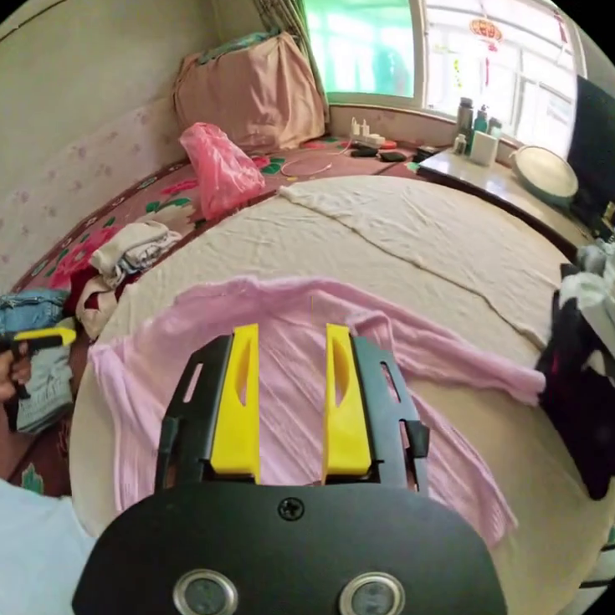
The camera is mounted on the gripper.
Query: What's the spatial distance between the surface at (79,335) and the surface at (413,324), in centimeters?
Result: 79.8
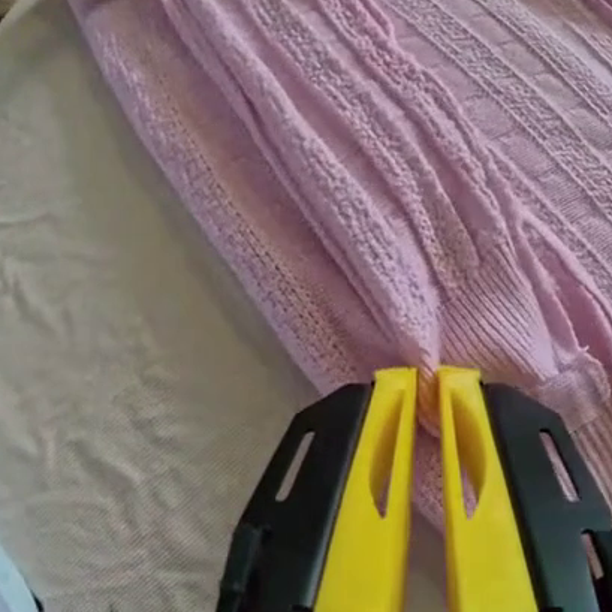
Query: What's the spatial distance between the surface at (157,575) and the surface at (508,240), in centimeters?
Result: 21.9
